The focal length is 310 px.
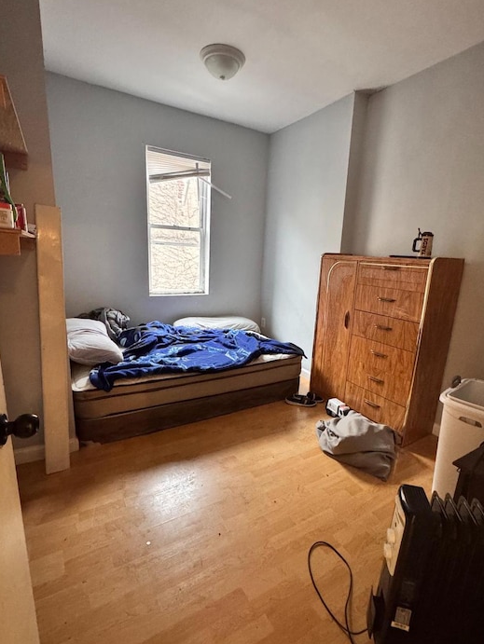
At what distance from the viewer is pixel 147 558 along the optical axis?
4.31 ft

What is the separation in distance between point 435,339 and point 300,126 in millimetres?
2636

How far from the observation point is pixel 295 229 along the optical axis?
3519mm

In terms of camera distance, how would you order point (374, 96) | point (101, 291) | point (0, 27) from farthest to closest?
point (101, 291) > point (374, 96) > point (0, 27)

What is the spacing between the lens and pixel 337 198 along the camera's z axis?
293 cm

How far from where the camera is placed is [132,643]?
103 centimetres

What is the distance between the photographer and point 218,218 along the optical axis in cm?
376

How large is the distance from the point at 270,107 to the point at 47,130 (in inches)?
88.8

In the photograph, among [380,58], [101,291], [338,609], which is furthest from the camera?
[101,291]

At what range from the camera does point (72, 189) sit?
302 centimetres

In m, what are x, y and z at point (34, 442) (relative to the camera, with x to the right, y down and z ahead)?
(-1.23, 0.72, 1.87)

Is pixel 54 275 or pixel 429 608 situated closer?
pixel 429 608

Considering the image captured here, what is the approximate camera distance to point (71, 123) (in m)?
2.93

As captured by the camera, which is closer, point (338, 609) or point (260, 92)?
point (338, 609)

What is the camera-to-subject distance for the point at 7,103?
1.23 metres

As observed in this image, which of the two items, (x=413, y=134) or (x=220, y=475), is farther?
(x=413, y=134)

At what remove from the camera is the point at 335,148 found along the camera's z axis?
2.91 metres

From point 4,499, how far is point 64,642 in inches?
30.2

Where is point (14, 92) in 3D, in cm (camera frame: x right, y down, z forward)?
(-111, -112, 157)

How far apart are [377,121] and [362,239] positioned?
0.97 m

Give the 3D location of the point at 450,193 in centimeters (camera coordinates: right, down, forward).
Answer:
(148, -91, 215)

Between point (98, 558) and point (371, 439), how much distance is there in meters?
1.59

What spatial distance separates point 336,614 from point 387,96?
11.1ft
